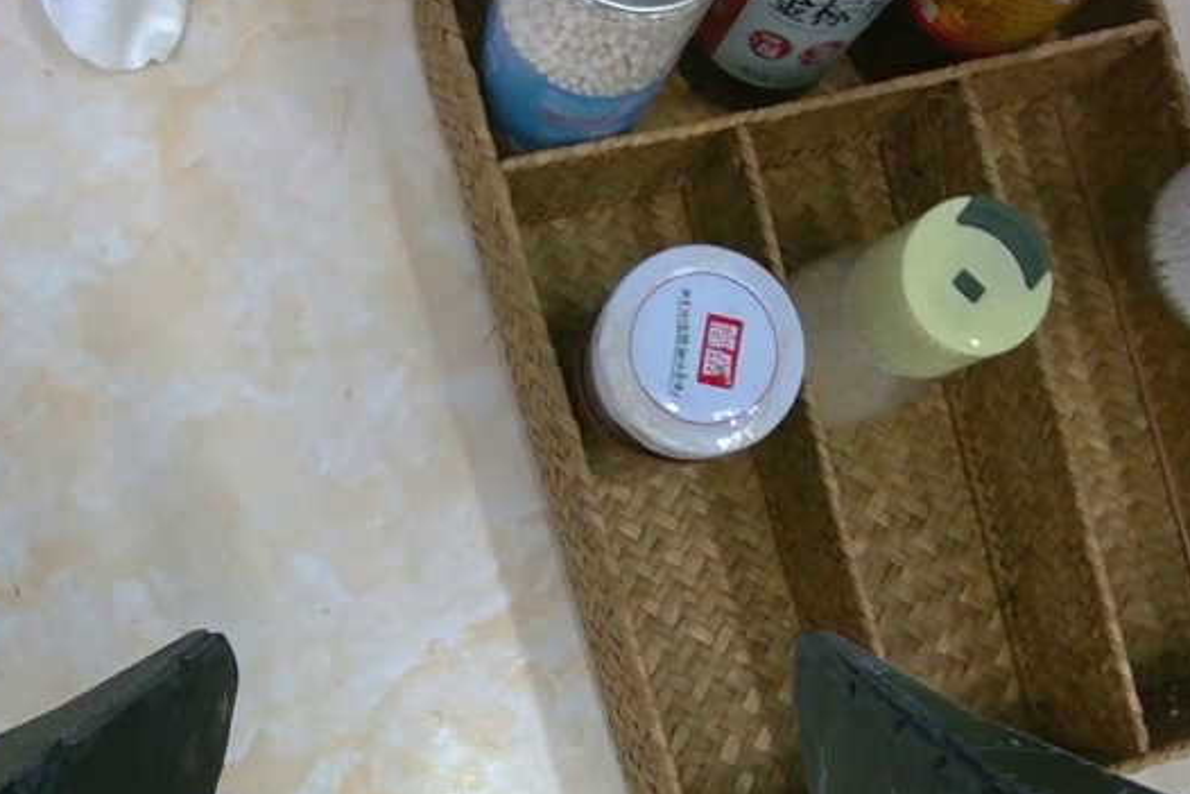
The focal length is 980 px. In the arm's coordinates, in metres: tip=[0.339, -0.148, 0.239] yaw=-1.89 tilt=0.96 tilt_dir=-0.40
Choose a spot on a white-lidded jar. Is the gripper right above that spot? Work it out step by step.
White-lidded jar: at (695, 349)
Spot straight below the gripper: (442, 633)
Offset right in the picture ≈ 0.067 m
Offset up in the picture ≈ 0.083 m
Picture right, in the arm's axes = (cos(yaw), sin(yaw)) = (cos(-1.89), sin(-1.89)) = (-0.314, -0.949)
Picture up, in the arm's axes = (-sin(yaw), cos(yaw)) = (0.949, -0.314)
Move = offset right * picture right + offset up * picture up = 0.067 * (-0.314, -0.949) + 0.083 * (0.949, -0.314) = (0.058, -0.090) m
New position = tip + move = (0.339, -0.148) + (0.058, -0.090) = (0.397, -0.238) m
Distance to move = sqrt(0.058^2 + (-0.090)^2) = 0.107 m
Lined up (within 0.02 m)? 0.107 >= 0.02, so no
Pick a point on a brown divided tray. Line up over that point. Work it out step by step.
Brown divided tray: at (1041, 534)
Spot straight below the gripper: (442, 633)
Offset right in the picture ≈ 0.219 m
Offset up in the picture ≈ 0.038 m
Picture right, in the arm's axes = (cos(yaw), sin(yaw)) = (cos(-1.89), sin(-1.89)) = (-0.314, -0.949)
Picture up, in the arm's axes = (-sin(yaw), cos(yaw)) = (0.949, -0.314)
Move = offset right * picture right + offset up * picture up = 0.219 * (-0.314, -0.949) + 0.038 * (0.949, -0.314) = (-0.033, -0.220) m
New position = tip + move = (0.339, -0.148) + (-0.033, -0.220) = (0.306, -0.368) m
Distance to move = sqrt((-0.033)^2 + (-0.220)^2) = 0.222 m
Lined up already (within 0.02 m)? 0.222 >= 0.02, so no
